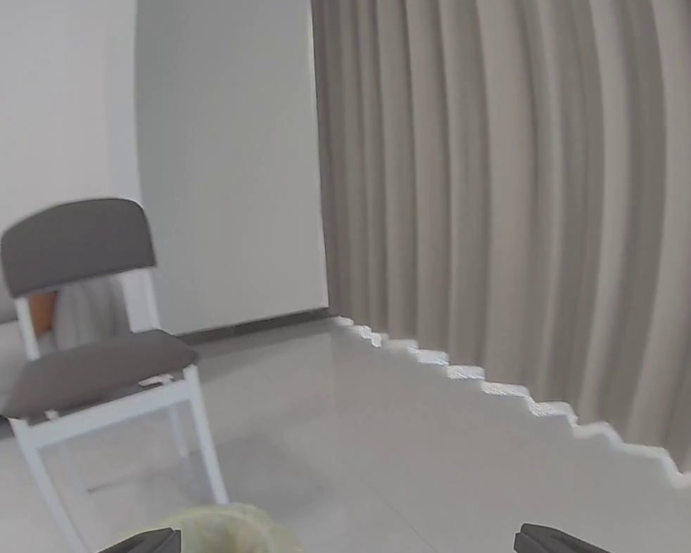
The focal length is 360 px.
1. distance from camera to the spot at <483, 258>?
Approximately 1390 millimetres.
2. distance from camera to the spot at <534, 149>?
Approximately 1166 millimetres.
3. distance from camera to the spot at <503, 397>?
Approximately 1254 millimetres.
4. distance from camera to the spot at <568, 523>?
Approximately 628 millimetres.
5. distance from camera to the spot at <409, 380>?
Approximately 1470 millimetres.
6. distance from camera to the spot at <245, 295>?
Approximately 2279 millimetres.
